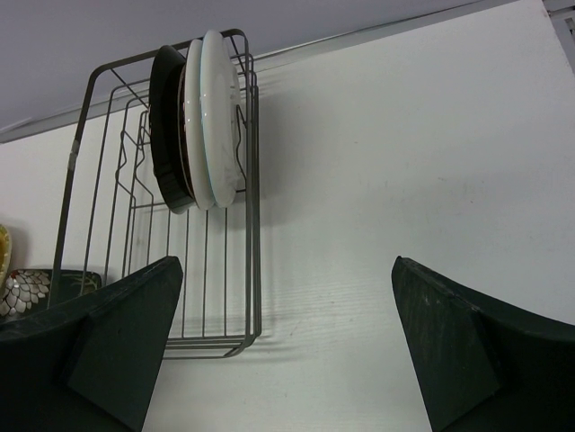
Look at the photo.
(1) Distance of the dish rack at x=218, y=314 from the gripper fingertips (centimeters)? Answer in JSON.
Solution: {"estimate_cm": 34.1}
